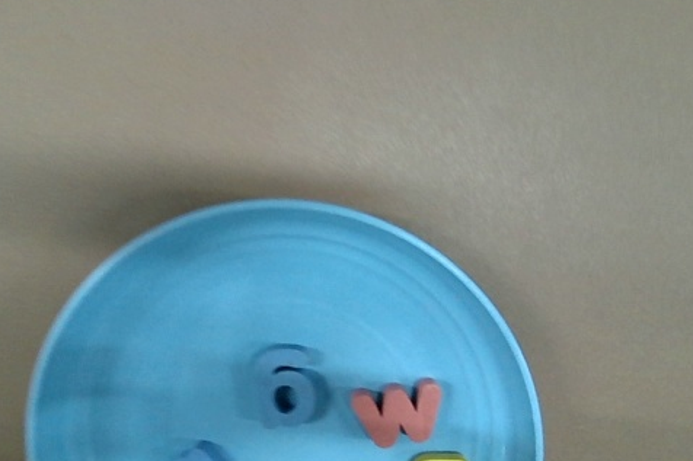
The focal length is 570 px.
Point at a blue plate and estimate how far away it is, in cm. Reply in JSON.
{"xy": [146, 374], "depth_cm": 23.0}
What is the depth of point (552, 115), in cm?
21.3
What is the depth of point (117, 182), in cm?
22.4
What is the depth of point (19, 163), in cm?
22.5
